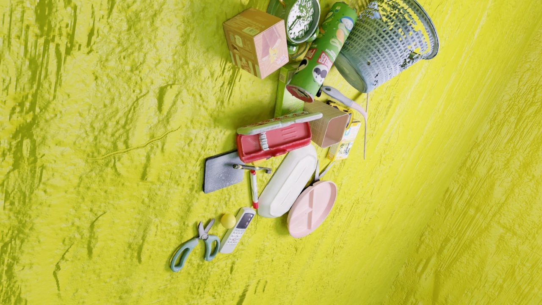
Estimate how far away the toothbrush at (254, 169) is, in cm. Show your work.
Edge pixels: (232, 165), (271, 171)
Actual span parallel to the image plane ≈ 10.1 cm
Span in pixels = sqrt((271 - 232)^2 + (171 - 165)^2) = 39 px
Focal length ≈ 390 px
Depth = focal length * actual span / span in pixels = 390 * 10.1 / 39 = 101.0 cm
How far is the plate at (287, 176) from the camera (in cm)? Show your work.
Edge pixels: (311, 144), (263, 217)
Actual span parallel to the image plane ≈ 26.3 cm
Span in pixels = sqrt((311 - 263)^2 + (217 - 144)^2) = 87 px
Depth = focal length * actual span / span in pixels = 390 * 26.3 / 87 = 117.9 cm
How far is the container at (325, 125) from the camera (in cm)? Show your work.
Edge pixels: (322, 101), (322, 148)
Actual span parallel to the image plane ≈ 12.4 cm
Span in pixels = 148 - 101 = 47 px
Depth = focal length * actual span / span in pixels = 390 * 12.4 / 47 = 102.9 cm
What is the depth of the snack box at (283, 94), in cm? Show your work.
Edge pixels: (294, 62), (288, 113)
Actual span parallel to the image plane ≈ 12.9 cm
Span in pixels = sqrt((294 - 288)^2 + (113 - 62)^2) = 51 px
Depth = focal length * actual span / span in pixels = 390 * 12.9 / 51 = 98.6 cm
